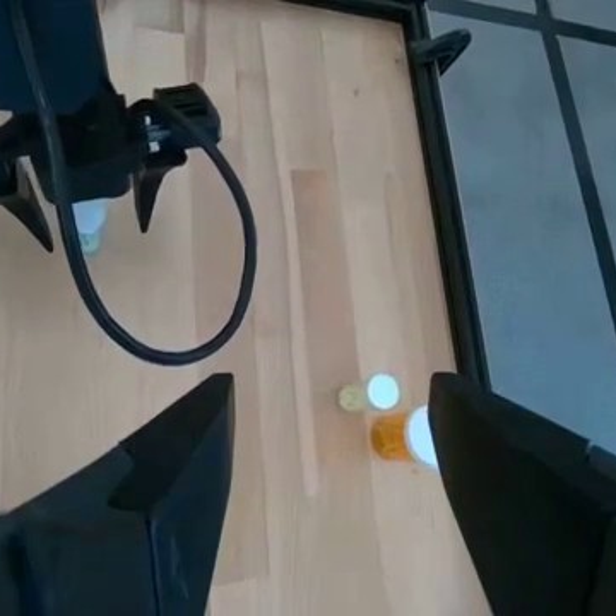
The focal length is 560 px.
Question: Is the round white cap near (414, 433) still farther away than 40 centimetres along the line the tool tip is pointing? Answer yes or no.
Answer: no

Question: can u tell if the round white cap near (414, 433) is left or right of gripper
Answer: right

